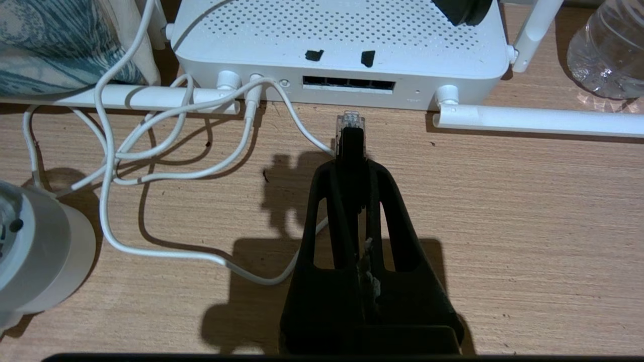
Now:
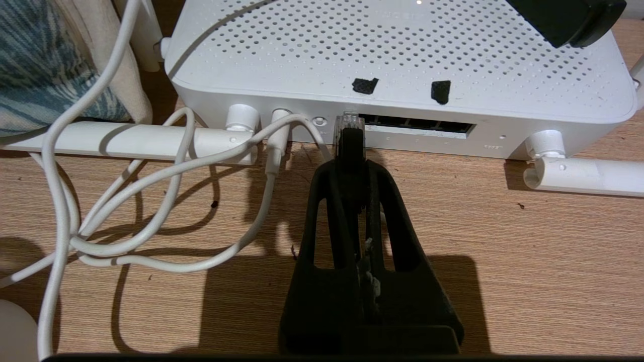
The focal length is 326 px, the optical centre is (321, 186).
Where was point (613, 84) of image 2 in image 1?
[492, 52]
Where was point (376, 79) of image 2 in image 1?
[322, 50]
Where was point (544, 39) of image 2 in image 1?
[447, 20]
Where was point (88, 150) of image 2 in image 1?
[117, 104]
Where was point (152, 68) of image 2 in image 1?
[159, 47]
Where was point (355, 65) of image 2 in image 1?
[307, 41]
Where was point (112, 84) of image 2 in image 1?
[133, 56]
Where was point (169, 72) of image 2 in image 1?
[173, 48]
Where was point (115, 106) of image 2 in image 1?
[134, 72]
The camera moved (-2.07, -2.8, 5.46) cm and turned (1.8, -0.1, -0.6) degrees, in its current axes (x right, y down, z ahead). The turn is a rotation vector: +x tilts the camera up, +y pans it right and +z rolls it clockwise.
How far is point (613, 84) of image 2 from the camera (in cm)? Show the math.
Match in image 1: (492, 52)
Lens distortion: small
Corrected for the turn = (492, 52) rotated by (-1.8, 0.1, 0.6) degrees = (492, 65)
Parallax in x = 492 - 613 = -121 px
Pixels from centre = 492 - 321 = 171 px
Depth = (focal length × move right - pixels from centre × move ahead) / parallax = (326 × (-2.07) - 171 × 5.46) / (-121) = (-674.82 - 933.66) / (-121) = -1608.48 / (-121) = 13.3 cm
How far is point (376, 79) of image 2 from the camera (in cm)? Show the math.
Match in image 1: (322, 50)
Lens distortion: small
Corrected for the turn = (322, 50) rotated by (-1.8, 0.1, 0.6) degrees = (324, 62)
Parallax in x = 324 - 376 = -52 px
Pixels from centre = 324 - 321 = 3 px
Depth = (focal length × move right - pixels from centre × move ahead) / parallax = (326 × (-2.07) - 3 × 5.46) / (-52) = (-674.82 - 16.38) / (-52) = -691.2 / (-52) = 13.3 cm
